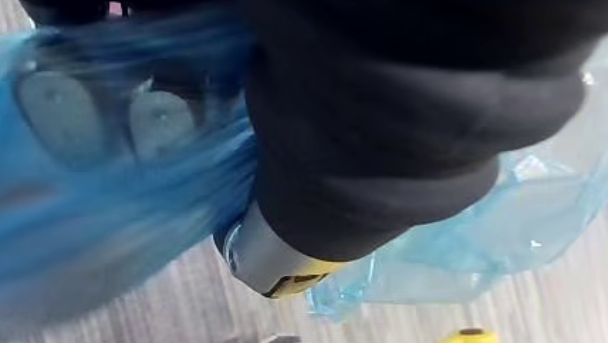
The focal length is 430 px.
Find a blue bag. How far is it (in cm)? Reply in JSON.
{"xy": [17, 209], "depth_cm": 8.0}
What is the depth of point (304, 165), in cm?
7.2
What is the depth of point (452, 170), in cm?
6.8
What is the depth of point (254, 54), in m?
0.073
